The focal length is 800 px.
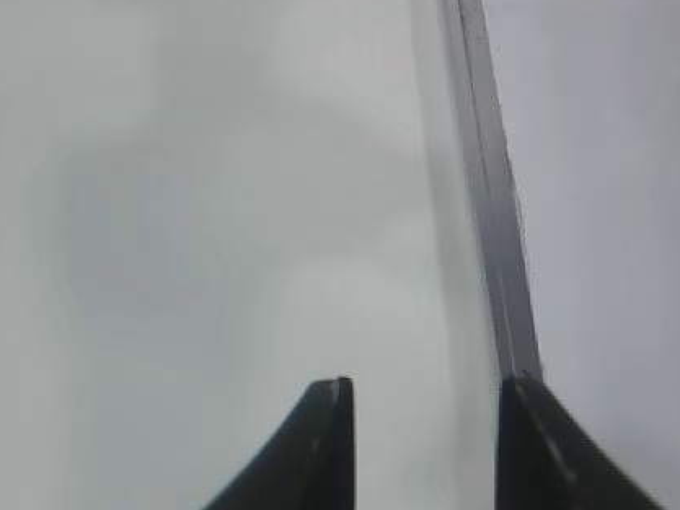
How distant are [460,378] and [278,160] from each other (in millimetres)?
143

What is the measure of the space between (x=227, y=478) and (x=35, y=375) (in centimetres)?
10.2

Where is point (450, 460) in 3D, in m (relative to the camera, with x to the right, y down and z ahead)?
(0.048, 0.089, 0.350)

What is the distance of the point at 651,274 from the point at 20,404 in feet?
0.967

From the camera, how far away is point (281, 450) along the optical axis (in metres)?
0.095

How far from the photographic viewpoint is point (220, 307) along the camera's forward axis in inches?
15.20

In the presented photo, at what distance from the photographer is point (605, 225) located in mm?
379

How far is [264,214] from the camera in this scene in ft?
1.314

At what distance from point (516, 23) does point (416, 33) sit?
0.177 feet

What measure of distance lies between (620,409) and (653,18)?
21.1 cm

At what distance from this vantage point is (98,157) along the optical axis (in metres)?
0.421

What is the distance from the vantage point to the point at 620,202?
0.382 m

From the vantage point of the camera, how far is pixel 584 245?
1.234 ft

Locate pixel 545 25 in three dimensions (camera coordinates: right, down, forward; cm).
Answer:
(11.0, -12.4, 42.1)

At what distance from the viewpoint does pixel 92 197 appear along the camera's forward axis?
1.355 feet

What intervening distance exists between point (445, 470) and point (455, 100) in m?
0.185

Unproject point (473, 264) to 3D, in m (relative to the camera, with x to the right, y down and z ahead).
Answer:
(0.064, 0.005, 0.379)

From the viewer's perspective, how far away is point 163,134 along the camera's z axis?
1.384 feet
